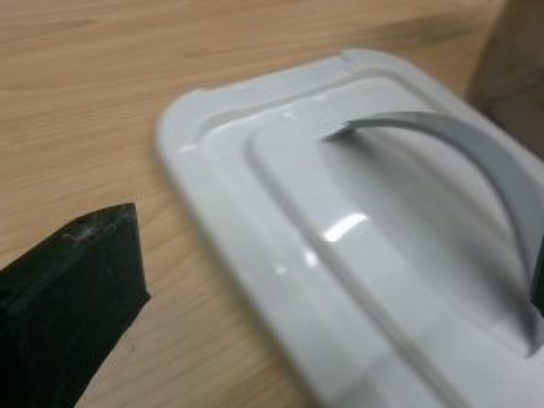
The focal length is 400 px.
Query: What depth does the camera see the surface at (198, 205) at? A rough figure will do. Tell me briefly.
Result: About 0.16 metres.
Query: Give me the range from the camera to the lid @ (389, 253). A rough figure will do. Tell me briefly.
Result: It's about 0.17 metres away.
Query: In the actual world, the lid @ (389, 253) is how far from the surface at (198, 205)? A rough figure will do. Tell me briefly.
Result: About 0.08 metres.
Query: The surface at (429, 289) and the surface at (358, 96): which is further from the camera? Tell me briefly.
Result: The surface at (358, 96) is the more distant one.
Query: Quick one: the surface at (394, 207) nearer the lens than the surface at (374, 70)?
Result: yep
Query: At what distance from the camera does the surface at (26, 185) appear? A rough figure will do. Tell me briefly.
Result: The depth is 0.17 metres.
